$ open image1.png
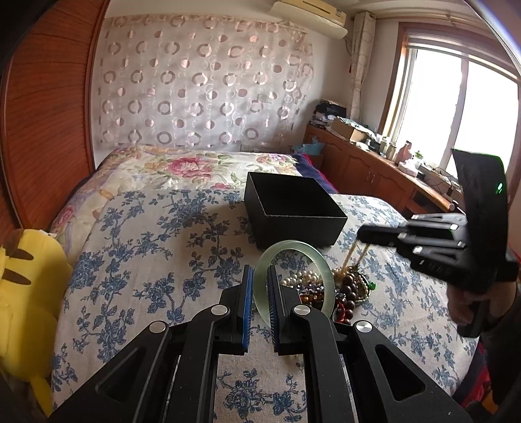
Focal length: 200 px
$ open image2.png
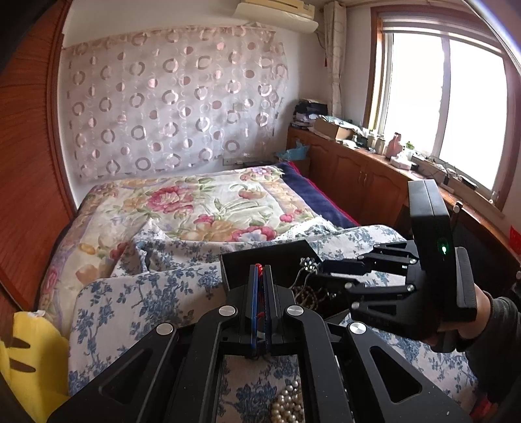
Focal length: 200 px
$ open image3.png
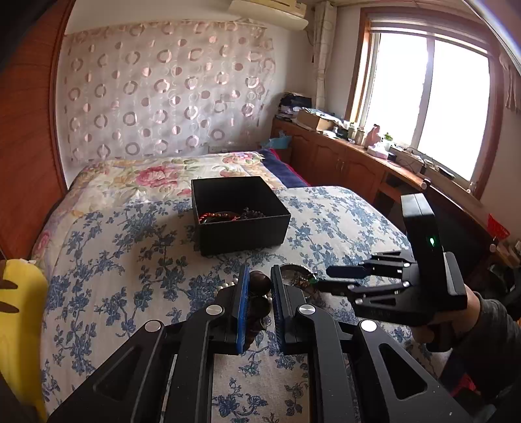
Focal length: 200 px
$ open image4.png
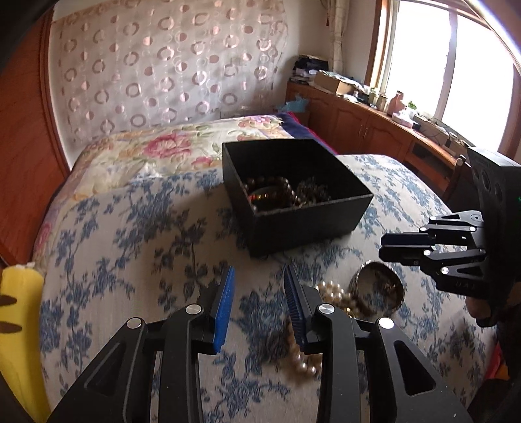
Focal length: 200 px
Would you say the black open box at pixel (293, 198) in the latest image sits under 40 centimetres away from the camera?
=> Yes
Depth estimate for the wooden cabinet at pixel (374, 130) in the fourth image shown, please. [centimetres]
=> 118.2
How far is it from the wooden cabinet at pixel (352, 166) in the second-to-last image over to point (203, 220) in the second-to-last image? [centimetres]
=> 143.2
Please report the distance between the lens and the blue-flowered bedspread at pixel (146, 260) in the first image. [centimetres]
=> 21.6
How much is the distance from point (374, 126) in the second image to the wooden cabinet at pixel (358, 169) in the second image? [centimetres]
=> 69.4
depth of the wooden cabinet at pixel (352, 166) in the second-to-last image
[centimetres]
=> 141.1
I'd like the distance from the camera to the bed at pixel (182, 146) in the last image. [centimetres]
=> 93.0
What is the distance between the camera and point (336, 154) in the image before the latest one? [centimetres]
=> 151.8
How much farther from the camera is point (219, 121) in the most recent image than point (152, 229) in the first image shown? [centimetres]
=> 94.1
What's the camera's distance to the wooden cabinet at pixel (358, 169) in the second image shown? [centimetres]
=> 141.7
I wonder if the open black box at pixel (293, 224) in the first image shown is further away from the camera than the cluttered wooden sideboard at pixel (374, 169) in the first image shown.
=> No
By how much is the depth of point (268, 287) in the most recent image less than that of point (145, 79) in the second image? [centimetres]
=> 107.6
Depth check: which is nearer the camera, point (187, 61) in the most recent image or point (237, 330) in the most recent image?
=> point (237, 330) in the most recent image
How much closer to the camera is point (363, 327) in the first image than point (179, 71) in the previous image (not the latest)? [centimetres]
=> 135.7
